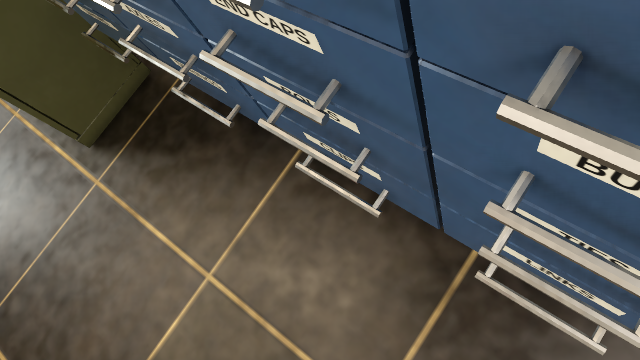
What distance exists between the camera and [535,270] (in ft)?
1.723

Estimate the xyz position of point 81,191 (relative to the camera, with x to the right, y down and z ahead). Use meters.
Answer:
(-0.668, 0.032, 1.273)

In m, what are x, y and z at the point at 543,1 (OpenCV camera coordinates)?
(0.087, -0.069, 0.177)

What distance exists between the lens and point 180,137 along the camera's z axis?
4.071 feet

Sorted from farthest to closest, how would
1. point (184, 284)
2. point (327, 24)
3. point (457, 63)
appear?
1. point (184, 284)
2. point (327, 24)
3. point (457, 63)

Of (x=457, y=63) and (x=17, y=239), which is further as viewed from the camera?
(x=17, y=239)

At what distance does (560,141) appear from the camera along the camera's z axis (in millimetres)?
178

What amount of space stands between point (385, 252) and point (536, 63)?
78.8 cm

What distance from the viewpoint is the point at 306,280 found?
3.272 ft

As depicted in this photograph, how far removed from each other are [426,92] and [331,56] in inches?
3.35

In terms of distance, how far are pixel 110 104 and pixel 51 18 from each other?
28.8 cm

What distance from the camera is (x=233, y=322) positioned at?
39.80 inches

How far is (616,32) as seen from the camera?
0.168 m

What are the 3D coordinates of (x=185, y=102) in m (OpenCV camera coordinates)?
(-0.379, -0.218, 1.280)

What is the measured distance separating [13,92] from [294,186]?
2.315ft

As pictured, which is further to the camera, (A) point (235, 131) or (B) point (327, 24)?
(A) point (235, 131)

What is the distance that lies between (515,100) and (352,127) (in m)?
0.294

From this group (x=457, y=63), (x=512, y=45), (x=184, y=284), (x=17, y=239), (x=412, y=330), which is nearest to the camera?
(x=512, y=45)

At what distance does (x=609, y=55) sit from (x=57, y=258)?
1342mm

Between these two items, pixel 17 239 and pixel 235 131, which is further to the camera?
pixel 17 239

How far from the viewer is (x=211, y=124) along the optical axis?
4.023ft

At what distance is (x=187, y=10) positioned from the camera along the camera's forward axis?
0.476 meters

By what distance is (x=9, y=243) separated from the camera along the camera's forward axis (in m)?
1.281
